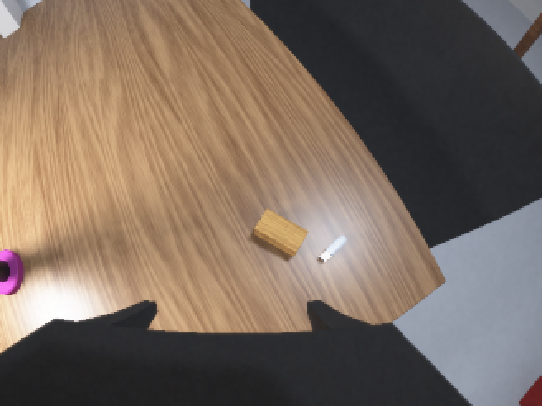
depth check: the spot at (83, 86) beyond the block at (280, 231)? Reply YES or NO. YES
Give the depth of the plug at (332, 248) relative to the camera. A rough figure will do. approx. 17 in
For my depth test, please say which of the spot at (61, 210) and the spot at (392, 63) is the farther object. the spot at (392, 63)
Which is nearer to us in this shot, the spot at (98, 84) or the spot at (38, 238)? the spot at (38, 238)
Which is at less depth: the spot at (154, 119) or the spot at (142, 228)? the spot at (142, 228)
